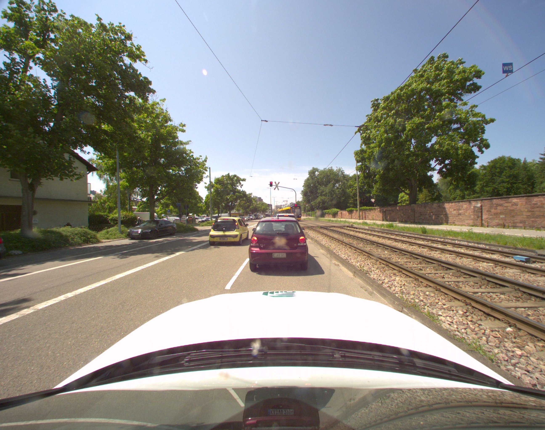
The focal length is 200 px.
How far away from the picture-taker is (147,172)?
2234cm

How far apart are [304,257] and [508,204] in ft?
52.8

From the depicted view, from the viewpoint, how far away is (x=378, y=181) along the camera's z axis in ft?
90.3

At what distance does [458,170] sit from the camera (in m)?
20.3

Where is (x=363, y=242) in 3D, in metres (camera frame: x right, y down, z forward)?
(4.73, 1.53, 11.13)

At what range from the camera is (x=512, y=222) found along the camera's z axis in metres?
12.8

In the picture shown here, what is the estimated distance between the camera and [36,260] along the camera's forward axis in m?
8.20

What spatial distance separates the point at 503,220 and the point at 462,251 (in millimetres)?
10533

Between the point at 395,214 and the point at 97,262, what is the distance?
28447 mm

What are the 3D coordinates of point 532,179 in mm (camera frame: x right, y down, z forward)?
(65746, -8636, 52267)

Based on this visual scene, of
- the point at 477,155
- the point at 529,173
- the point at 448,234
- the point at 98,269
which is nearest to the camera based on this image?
the point at 98,269

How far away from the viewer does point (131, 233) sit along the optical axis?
14.7 metres

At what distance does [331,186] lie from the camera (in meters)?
65.5

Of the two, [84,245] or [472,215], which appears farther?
[472,215]

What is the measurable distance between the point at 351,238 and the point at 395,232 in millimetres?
3462

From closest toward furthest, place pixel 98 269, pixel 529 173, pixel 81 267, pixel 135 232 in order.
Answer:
pixel 98 269 < pixel 81 267 < pixel 135 232 < pixel 529 173

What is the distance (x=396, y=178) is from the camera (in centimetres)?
2371

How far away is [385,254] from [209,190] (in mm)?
37848

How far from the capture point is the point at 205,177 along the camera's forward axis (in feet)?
84.3

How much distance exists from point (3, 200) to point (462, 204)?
114 ft

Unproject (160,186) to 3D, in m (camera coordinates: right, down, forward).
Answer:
(-11.17, -2.64, 19.76)

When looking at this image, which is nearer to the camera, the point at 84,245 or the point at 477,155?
the point at 84,245

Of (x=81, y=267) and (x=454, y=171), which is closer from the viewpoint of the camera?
(x=81, y=267)
